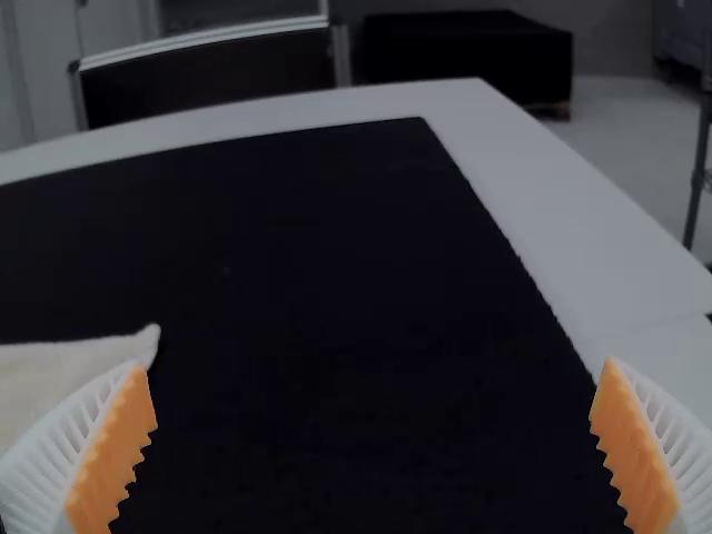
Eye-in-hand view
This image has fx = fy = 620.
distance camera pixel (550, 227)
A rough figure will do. 0.58 metres.
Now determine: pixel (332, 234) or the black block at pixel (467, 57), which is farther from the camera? The black block at pixel (467, 57).
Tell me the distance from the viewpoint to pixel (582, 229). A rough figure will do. 0.58 metres.
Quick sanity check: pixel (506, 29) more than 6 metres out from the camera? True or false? False.
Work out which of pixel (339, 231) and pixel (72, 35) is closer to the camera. Pixel (339, 231).
